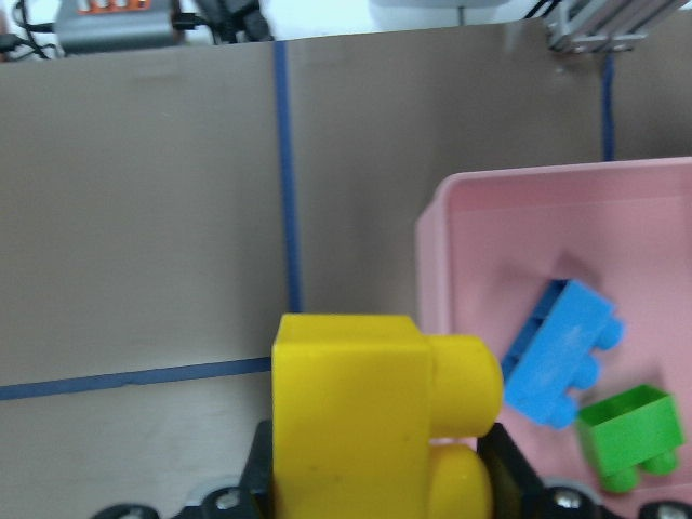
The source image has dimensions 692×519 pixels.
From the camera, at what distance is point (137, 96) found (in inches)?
13.97

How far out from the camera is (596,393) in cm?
38.8

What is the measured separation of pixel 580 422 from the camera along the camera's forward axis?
37.4 centimetres

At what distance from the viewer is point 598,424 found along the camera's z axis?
35.8 cm

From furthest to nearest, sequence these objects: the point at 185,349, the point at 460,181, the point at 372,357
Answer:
1. the point at 185,349
2. the point at 460,181
3. the point at 372,357

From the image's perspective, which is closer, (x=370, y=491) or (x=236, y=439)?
(x=370, y=491)

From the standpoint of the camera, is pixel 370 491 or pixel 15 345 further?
pixel 15 345

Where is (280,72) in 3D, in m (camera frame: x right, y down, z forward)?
(-0.053, -0.132, 0.360)

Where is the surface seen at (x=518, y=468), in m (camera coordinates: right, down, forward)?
(0.040, 0.052, 0.125)

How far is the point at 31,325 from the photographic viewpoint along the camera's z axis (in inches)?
14.15

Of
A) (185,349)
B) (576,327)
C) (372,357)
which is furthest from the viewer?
(185,349)

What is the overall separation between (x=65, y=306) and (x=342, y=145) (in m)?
0.23

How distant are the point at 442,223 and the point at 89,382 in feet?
0.91

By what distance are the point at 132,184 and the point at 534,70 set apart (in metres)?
0.30

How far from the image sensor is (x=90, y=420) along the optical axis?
1.198 feet

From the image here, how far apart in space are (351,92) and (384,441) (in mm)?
289

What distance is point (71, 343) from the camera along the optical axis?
0.36 metres

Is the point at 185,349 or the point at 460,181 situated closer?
the point at 460,181

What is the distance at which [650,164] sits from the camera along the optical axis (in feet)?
1.04

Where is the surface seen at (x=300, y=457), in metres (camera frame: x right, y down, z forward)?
(-0.014, 0.050, 0.127)

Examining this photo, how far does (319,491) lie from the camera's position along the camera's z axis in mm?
128

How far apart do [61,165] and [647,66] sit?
434 mm

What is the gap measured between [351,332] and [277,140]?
25.5cm
